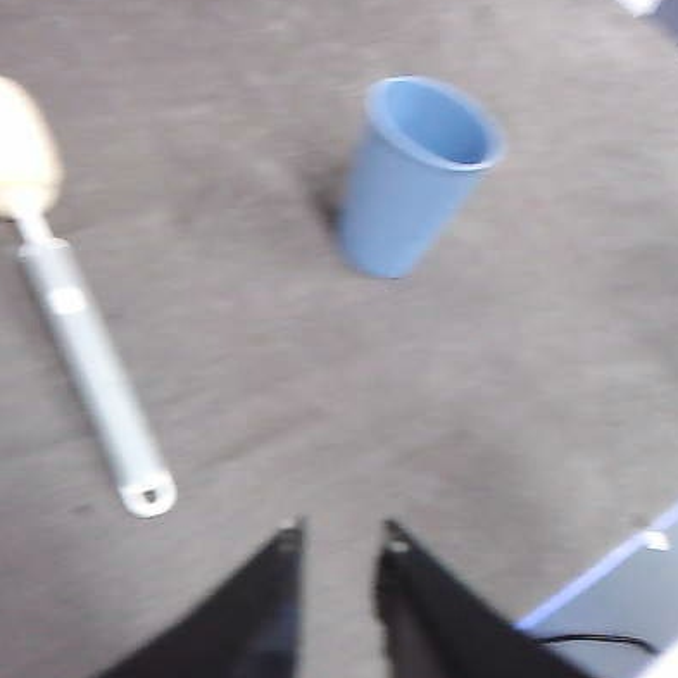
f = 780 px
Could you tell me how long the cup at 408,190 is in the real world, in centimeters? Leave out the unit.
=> 12.2
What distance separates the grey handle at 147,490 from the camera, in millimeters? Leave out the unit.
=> 370
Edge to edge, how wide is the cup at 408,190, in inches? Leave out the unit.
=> 2.8
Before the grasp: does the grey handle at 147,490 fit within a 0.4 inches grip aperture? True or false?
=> false
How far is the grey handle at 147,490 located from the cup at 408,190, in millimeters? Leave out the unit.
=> 226
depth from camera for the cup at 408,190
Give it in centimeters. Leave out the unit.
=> 45.6
